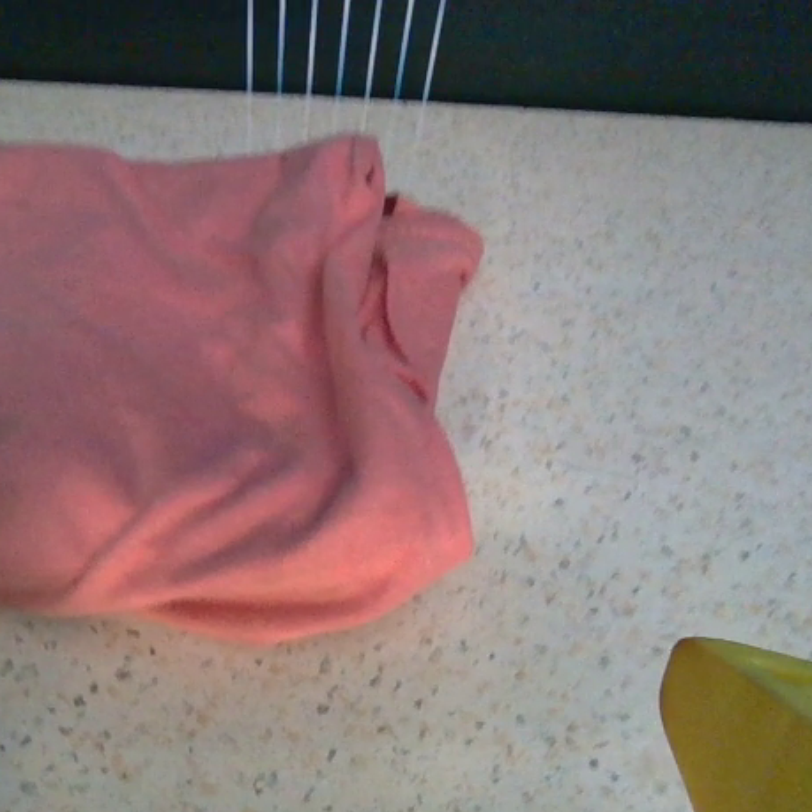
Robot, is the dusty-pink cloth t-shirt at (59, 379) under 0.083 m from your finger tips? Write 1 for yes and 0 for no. 0
